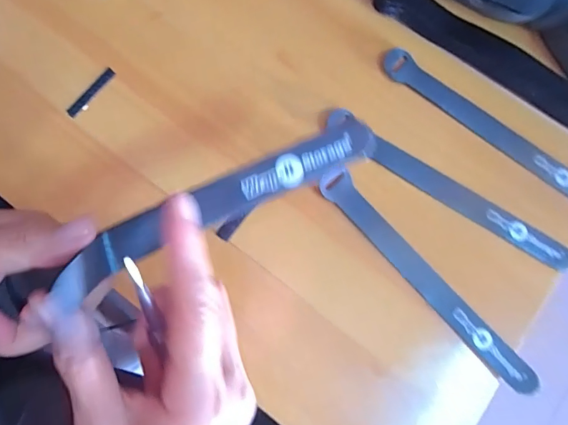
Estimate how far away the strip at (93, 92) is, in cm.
31.4
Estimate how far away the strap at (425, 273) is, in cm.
29.0
